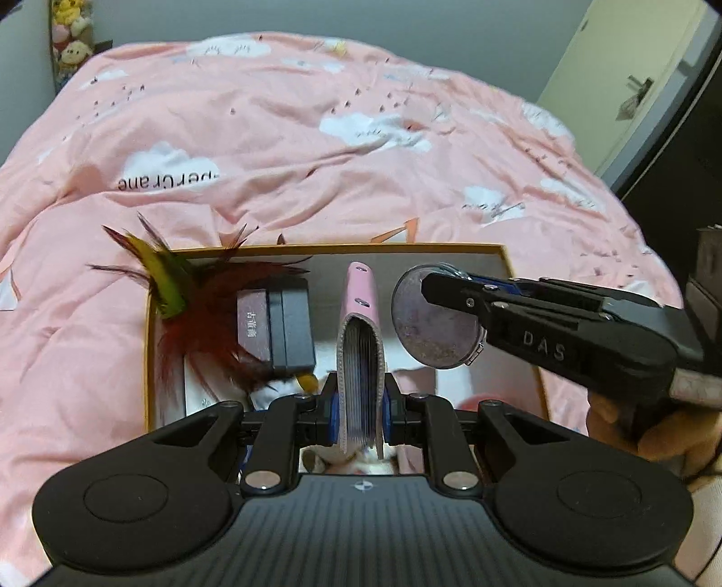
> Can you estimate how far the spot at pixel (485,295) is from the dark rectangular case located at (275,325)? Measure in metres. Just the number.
0.160
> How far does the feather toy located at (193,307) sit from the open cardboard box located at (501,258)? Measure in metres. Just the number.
0.264
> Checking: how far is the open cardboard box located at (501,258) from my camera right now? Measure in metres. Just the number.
0.285
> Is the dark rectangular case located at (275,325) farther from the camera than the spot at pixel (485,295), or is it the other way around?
dark rectangular case located at (275,325)
